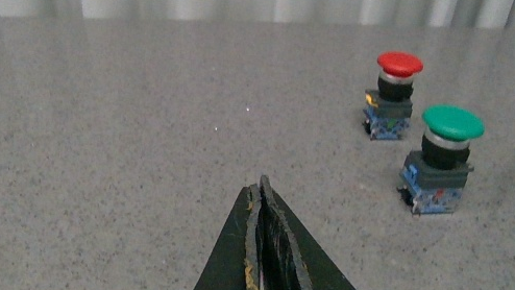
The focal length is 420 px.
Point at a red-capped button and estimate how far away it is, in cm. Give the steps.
Location: (398, 64)
Opposite edges: (377, 60), (422, 68)
Size in the image = √((422 - 377)² + (68 - 60)²) = 46 px
Real size ≈ 3.7 cm
Distance = focal length · real size / size in the image = 420 · 3.7 / 46 = 33.8 cm
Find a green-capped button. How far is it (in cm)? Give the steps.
Location: (452, 122)
Opposite edges: (425, 123), (482, 123)
Size in the image = 482 - 425 = 57 px
Real size ≈ 3.6 cm
Distance = focal length · real size / size in the image = 420 · 3.6 / 57 = 26.5 cm
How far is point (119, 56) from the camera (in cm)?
55.2
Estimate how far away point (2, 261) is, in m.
0.262
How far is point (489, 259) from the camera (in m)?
0.267
